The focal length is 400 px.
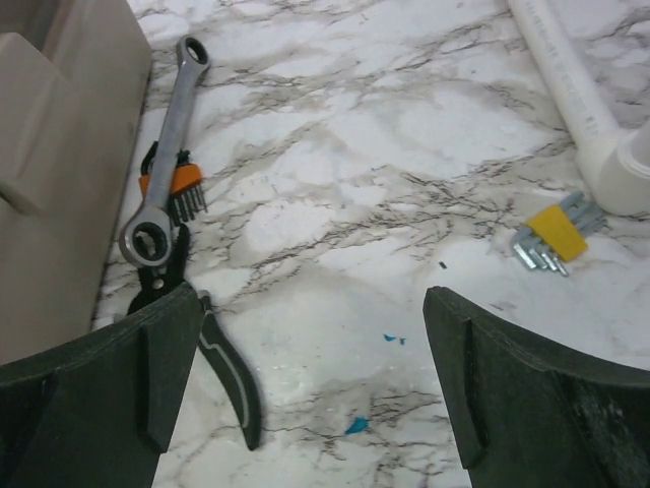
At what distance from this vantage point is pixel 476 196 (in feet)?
0.89

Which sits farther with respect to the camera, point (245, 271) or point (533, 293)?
point (245, 271)

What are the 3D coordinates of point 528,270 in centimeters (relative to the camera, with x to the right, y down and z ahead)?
(12.4, 1.5, 24.4)

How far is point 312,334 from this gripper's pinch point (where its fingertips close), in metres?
0.11

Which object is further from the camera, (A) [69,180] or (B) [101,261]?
(B) [101,261]

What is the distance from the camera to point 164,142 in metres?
0.32

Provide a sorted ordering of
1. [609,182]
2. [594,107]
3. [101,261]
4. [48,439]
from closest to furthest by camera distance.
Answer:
[48,439], [609,182], [594,107], [101,261]

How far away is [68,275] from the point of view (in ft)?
0.84

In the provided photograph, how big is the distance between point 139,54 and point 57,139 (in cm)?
16.5

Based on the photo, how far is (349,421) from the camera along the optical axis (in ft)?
0.74

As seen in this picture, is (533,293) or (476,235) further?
(476,235)

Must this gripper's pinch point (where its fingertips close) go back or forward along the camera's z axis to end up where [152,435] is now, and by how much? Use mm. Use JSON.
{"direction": "back", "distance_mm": 41}

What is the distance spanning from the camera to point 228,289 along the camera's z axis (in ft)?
0.91

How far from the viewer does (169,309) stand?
12.0cm

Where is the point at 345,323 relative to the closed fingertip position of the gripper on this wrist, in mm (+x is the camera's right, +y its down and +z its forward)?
(17, 29, 102)

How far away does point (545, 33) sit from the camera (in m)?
0.29

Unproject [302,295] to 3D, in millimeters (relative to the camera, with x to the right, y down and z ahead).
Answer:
(-17, 33, 265)

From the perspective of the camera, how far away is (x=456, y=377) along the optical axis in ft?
0.38

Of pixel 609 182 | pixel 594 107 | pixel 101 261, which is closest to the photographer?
pixel 609 182

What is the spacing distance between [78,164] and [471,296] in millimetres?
276

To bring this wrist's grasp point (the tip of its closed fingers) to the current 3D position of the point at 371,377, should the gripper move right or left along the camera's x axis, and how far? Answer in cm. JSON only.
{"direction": "right", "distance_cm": 3.2}

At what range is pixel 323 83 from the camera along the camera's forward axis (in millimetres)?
345

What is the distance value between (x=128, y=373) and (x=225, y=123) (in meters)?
0.29

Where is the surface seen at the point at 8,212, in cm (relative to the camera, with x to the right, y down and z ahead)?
(-17.3, -1.8, 21.4)

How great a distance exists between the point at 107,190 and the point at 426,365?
0.27m

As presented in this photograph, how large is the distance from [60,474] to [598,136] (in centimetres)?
29.5

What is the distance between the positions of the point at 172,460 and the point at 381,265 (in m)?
0.17
